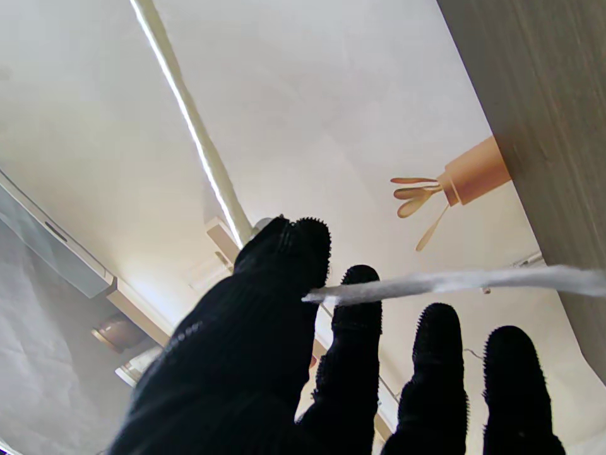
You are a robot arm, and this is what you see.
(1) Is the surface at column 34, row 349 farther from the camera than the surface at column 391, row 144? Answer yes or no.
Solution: yes
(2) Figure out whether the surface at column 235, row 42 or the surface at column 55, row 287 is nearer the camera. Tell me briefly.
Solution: The surface at column 235, row 42, I think.
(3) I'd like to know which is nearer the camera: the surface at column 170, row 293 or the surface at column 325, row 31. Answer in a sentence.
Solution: The surface at column 325, row 31 is the nearer one.
